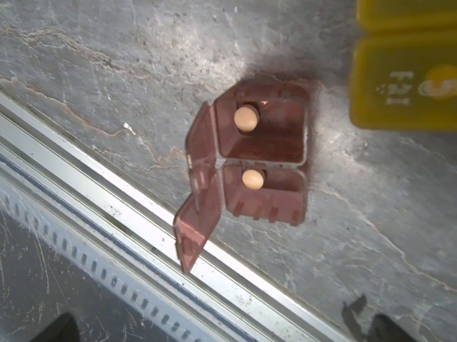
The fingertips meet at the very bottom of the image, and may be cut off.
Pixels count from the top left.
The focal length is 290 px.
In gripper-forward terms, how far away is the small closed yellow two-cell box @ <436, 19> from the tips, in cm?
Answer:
2.7 centimetres
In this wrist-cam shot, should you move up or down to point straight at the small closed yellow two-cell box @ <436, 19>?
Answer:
up
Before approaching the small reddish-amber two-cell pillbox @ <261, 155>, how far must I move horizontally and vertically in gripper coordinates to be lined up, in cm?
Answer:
right 1.3 centimetres; up 3.4 centimetres
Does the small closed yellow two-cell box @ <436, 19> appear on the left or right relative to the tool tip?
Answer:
right
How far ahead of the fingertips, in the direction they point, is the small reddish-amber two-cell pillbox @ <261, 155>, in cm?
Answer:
4.9 centimetres
